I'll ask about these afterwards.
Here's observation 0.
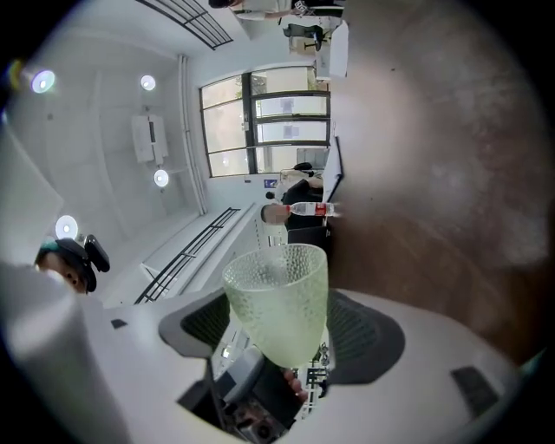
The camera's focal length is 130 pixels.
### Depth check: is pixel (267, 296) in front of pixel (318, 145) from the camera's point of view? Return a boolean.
True

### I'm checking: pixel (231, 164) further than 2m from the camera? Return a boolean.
True

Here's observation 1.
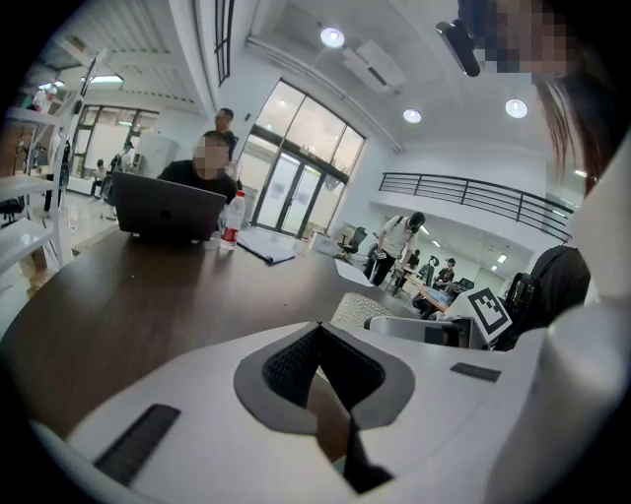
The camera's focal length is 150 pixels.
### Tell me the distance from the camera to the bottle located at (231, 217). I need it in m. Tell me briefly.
It's roughly 0.48m from the lens.

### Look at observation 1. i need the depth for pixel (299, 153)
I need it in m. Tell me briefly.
It's about 3.78m away.

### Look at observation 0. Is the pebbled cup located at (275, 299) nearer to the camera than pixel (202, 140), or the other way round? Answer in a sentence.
The pebbled cup located at (275, 299) is closer to the camera.

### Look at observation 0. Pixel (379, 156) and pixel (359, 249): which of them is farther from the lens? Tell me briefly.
Pixel (359, 249) is farther.

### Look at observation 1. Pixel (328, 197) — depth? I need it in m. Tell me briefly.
Approximately 4.62m.

